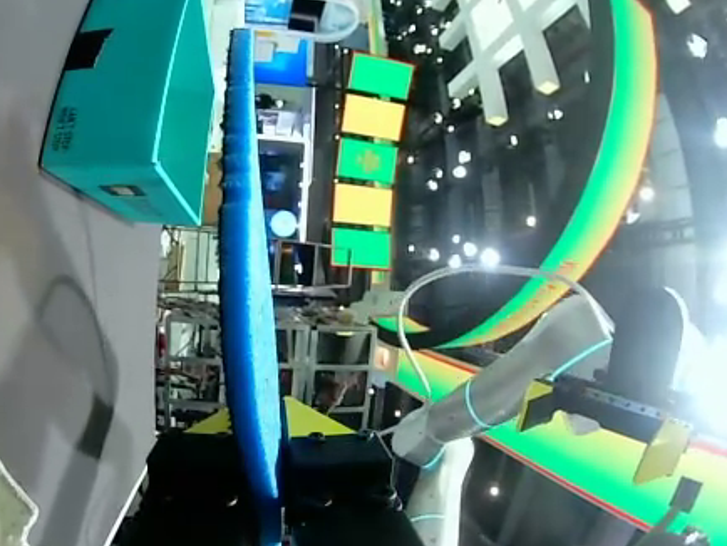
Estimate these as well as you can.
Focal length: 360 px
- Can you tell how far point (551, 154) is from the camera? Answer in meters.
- About 4.755 m from the camera.
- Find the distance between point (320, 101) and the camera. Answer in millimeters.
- It's 6690 mm away.
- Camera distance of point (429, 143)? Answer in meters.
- Somewhere near 7.230 m.
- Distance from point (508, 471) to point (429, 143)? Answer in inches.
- Best guess: 255.6 in.
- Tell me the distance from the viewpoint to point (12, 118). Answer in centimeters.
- Approximately 18.0 cm.
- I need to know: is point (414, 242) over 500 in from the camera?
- no
